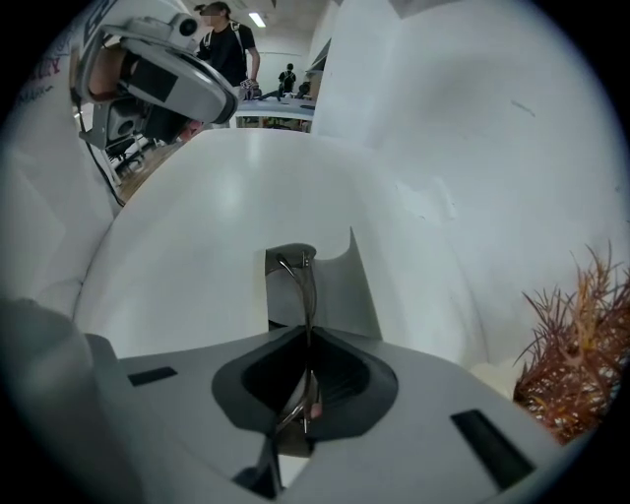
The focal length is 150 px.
- depth to the table at pixel <187, 256>: 0.135 metres
- sensor-to-spot at <408, 254> distance: 0.194 metres
- the spot at <393, 337> distance from viewpoint: 0.130 metres
